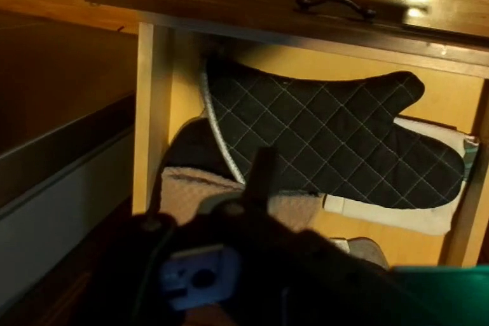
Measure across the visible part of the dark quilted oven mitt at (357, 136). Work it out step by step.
Real size: about 28.6 cm
Endpoints: (212, 126), (440, 142)
Size in the image = sqrt((440 - 212)^2 + (142 - 126)^2) = 229 px
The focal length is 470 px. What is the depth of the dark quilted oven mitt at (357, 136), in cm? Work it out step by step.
Depth = focal length * real size / size in the image = 470 * 28.6 / 229 = 58.7 cm
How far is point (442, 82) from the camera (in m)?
0.58
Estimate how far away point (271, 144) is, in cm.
59.0
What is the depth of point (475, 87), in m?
0.58
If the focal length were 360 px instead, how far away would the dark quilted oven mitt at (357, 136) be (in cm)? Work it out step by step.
Depth = focal length * real size / size in the image = 360 * 28.6 / 229 = 45.0 cm
